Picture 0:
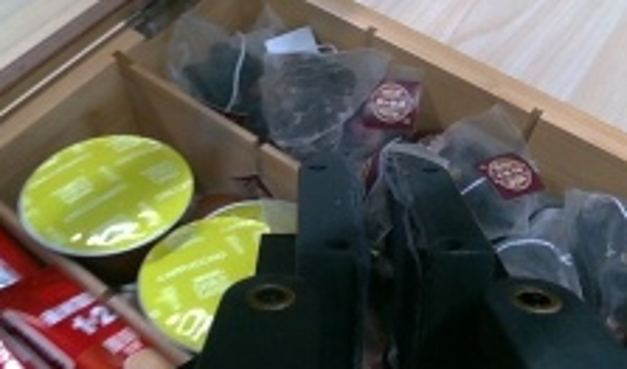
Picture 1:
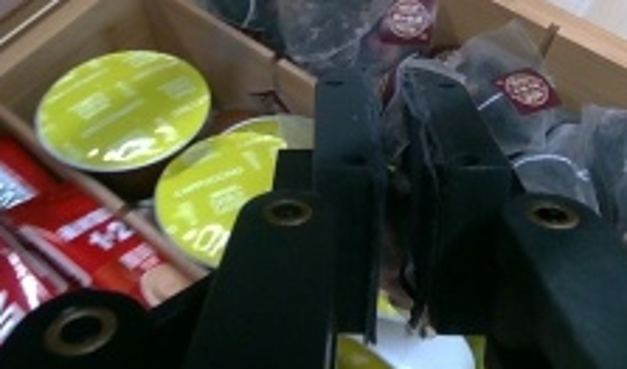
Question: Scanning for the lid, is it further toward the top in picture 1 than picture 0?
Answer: Yes.

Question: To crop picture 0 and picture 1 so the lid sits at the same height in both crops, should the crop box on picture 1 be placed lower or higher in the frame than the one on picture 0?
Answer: Higher.

